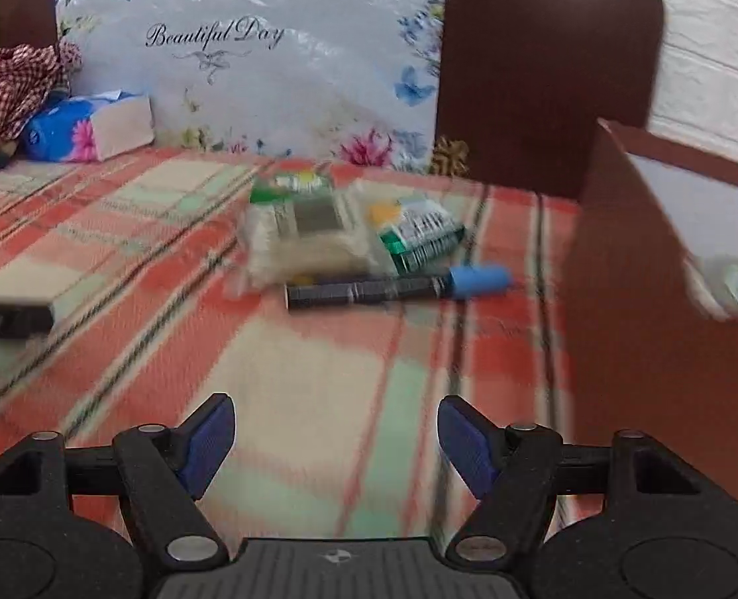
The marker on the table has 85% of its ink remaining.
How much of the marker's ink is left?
85%
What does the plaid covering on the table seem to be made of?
It seems to be made of woven fabric.
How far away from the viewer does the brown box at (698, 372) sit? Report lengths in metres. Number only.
0.122
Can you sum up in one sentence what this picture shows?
A black two-fingered gripper faces a table with a plaid cloth, where a marker, some small packets and a brown box-like object are sitting.
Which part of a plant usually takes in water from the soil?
The roots usually take in water from the soil.
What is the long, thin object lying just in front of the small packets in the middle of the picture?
A black marker with a blue cap
